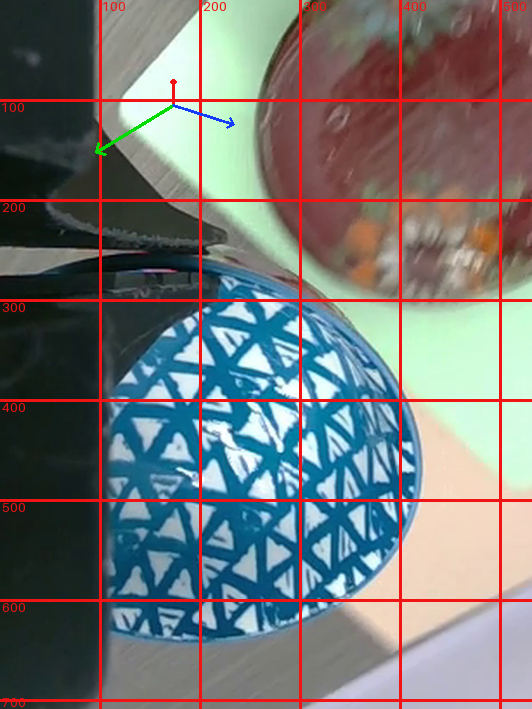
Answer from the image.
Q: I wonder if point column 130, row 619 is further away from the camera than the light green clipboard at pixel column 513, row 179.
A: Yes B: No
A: B
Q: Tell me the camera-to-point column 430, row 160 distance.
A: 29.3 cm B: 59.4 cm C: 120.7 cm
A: A
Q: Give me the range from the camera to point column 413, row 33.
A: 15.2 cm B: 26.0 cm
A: B
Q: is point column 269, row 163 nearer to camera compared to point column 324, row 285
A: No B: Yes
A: B
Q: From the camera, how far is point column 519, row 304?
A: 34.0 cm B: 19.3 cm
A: A
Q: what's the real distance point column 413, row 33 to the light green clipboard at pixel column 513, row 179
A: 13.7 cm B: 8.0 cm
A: B
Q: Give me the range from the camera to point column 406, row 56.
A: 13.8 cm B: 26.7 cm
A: B
